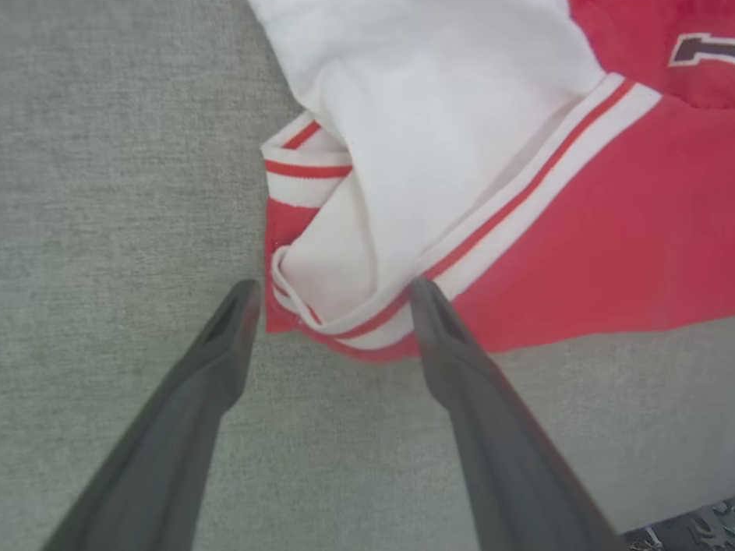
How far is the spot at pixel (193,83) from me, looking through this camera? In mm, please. About 121 millimeters
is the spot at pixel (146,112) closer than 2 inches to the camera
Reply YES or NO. NO
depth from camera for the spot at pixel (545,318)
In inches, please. About 6.1 inches
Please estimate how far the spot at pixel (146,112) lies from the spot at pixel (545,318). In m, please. About 0.163 meters
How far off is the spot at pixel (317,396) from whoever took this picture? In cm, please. About 14.1 centimeters
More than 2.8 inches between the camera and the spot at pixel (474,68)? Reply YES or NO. YES
